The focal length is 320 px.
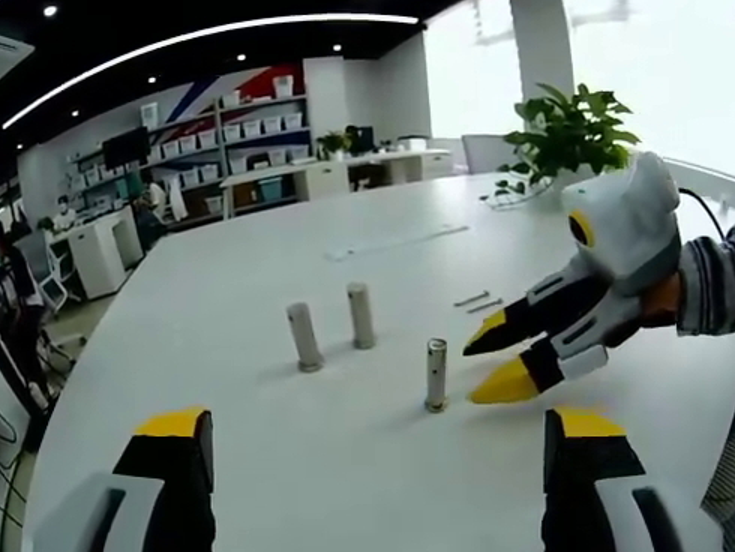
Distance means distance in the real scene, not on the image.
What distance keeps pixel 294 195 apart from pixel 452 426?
461.8 centimetres

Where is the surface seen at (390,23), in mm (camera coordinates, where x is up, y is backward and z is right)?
(4142, -4014, 369)

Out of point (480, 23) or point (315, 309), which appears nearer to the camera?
point (315, 309)

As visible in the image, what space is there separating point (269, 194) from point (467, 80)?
3171 mm

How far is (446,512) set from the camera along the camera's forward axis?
0.149 m

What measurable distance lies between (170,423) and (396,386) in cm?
20.5

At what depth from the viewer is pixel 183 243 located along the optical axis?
0.794 metres

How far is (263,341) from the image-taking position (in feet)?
1.114

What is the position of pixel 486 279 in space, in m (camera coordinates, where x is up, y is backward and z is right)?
(-0.005, -0.417, 0.163)

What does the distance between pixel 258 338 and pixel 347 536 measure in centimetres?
24.9

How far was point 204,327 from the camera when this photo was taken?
0.377 m

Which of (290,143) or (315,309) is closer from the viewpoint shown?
(315,309)

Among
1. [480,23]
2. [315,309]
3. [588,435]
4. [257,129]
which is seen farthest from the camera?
[257,129]

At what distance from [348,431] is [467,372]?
0.115 m

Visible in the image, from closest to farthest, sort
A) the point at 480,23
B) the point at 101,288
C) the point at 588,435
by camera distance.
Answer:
the point at 588,435, the point at 101,288, the point at 480,23

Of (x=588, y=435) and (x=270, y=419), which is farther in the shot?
(x=270, y=419)

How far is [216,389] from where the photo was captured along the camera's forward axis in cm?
27.0

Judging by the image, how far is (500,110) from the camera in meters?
3.017

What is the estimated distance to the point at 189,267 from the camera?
60.1 centimetres

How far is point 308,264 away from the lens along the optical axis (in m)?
0.539

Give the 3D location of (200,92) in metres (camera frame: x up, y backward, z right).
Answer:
(3.154, -4.268, -2.884)

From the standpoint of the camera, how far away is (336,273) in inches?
19.30

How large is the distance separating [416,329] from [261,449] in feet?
0.648
